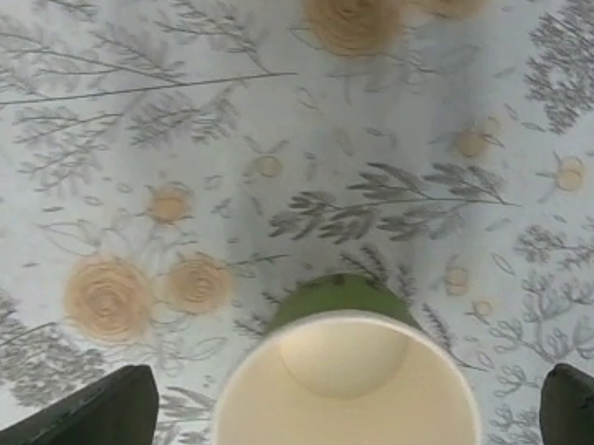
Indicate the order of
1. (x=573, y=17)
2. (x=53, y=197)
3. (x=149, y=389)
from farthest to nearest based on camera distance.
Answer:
(x=53, y=197)
(x=573, y=17)
(x=149, y=389)

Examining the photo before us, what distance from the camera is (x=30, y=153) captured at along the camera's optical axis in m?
0.327

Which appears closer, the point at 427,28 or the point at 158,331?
the point at 427,28

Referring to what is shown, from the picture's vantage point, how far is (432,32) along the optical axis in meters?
0.309

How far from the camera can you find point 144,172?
32.6cm

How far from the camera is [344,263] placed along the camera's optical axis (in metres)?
0.330

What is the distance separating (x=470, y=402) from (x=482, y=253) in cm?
11.6

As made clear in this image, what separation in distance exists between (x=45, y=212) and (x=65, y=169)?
2.2cm

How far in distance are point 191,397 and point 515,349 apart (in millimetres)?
158

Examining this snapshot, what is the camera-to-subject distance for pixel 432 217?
12.72 inches

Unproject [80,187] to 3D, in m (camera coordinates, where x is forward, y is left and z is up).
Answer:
(0.329, 0.096, 0.015)

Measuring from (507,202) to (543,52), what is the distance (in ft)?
0.217

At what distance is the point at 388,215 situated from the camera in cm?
32.4

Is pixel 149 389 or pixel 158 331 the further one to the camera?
pixel 158 331

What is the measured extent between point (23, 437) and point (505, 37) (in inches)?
10.45

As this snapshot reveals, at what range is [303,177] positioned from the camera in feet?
1.060

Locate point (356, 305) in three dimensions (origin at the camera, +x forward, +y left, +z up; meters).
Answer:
(0.246, -0.021, -0.029)

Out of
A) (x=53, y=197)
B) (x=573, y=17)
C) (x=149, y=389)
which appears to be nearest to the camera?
(x=149, y=389)

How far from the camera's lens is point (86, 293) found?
0.338 m

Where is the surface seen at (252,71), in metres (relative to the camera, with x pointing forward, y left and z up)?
(0.316, 0.018, 0.064)

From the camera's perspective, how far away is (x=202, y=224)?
0.329m

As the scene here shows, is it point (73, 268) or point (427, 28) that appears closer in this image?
point (427, 28)

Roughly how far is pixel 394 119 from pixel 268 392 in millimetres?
129
